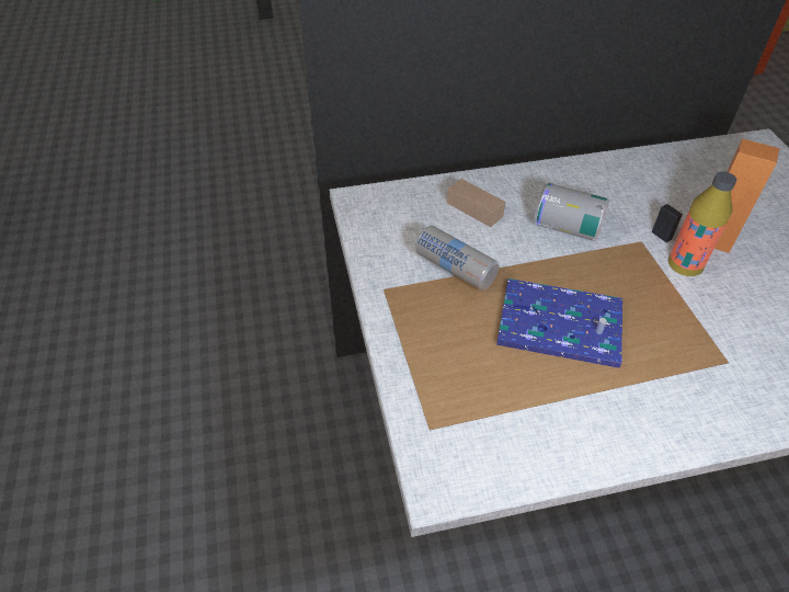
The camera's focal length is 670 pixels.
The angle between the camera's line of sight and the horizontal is 48 degrees.
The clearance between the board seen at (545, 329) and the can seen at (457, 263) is 0.019 meters.
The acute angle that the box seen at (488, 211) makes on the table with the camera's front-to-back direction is 49 degrees.
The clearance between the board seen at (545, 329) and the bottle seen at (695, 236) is 0.127 meters.
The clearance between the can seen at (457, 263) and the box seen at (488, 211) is 0.095 meters.
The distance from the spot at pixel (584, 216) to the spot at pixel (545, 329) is 0.219 meters.
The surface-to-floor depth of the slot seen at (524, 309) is 0.006 meters.
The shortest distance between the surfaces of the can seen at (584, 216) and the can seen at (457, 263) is 0.131 meters.
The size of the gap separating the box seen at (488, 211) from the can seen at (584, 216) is 0.056 meters.
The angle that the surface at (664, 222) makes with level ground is 90 degrees.
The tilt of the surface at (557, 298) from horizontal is 0 degrees.
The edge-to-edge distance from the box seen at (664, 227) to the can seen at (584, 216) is 0.083 meters.
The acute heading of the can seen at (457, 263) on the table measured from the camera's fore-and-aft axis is 50 degrees.
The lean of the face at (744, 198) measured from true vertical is 0 degrees.
